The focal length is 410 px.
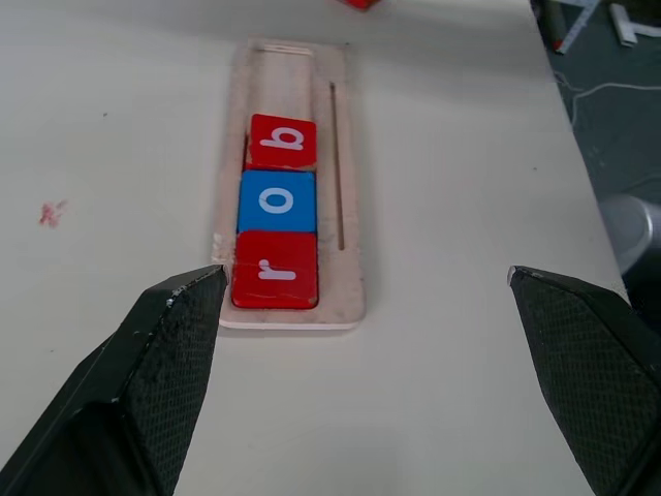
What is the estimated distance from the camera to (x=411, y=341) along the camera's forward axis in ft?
0.52

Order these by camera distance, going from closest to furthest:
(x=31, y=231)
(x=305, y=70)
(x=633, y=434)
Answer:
(x=633, y=434), (x=31, y=231), (x=305, y=70)

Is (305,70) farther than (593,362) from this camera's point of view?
Yes

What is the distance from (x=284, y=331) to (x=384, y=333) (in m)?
0.04

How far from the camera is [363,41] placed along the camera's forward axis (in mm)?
238

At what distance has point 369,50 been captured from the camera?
235 millimetres

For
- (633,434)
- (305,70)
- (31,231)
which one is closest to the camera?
(633,434)

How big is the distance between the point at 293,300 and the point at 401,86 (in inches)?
5.56

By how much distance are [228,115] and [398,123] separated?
0.278 ft

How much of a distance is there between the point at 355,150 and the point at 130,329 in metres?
0.15

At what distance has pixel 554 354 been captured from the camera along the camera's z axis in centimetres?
8.3

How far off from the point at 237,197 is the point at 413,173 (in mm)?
84

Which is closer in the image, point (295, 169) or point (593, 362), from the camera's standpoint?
point (593, 362)

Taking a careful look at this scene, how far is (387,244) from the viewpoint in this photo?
0.17 m

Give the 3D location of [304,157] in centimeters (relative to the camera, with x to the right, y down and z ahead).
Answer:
(-1.2, -4.2, 18.5)

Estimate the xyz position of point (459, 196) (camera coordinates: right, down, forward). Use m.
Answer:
(0.061, -0.025, 0.194)

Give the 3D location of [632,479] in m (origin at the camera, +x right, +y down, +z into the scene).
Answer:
(0.046, 0.035, 0.062)

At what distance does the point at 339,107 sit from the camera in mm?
204

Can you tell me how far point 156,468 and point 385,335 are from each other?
0.10 m

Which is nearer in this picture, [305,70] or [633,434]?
[633,434]

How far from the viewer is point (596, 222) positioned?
0.20m

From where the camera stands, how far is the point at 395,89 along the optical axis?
0.22 metres

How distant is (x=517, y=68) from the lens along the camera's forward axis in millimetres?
252
